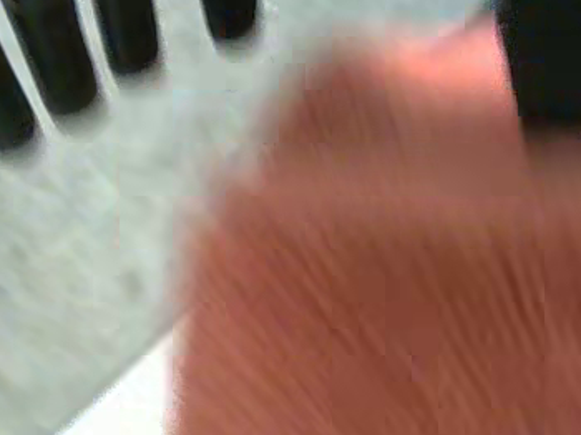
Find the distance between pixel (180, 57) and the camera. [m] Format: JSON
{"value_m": 0.759}
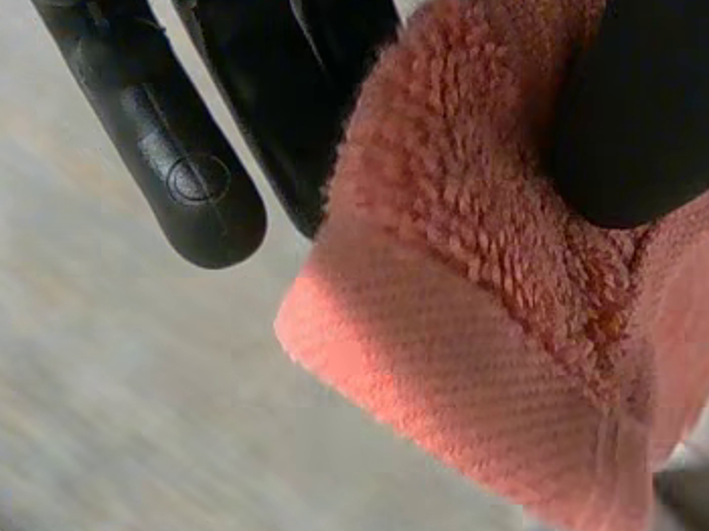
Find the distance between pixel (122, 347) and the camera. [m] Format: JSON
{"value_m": 0.645}
